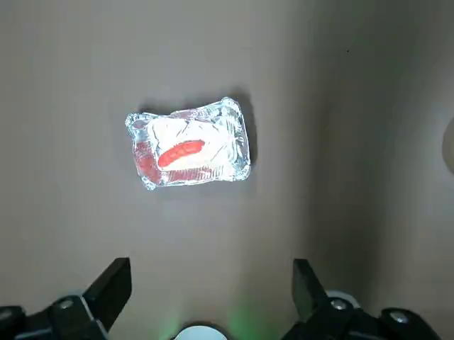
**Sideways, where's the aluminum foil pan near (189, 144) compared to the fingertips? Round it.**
Left by 0.08m.

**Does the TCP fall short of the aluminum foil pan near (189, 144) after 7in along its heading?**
Yep.

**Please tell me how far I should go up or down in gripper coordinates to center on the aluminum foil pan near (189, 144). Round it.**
Up by 0.06m.

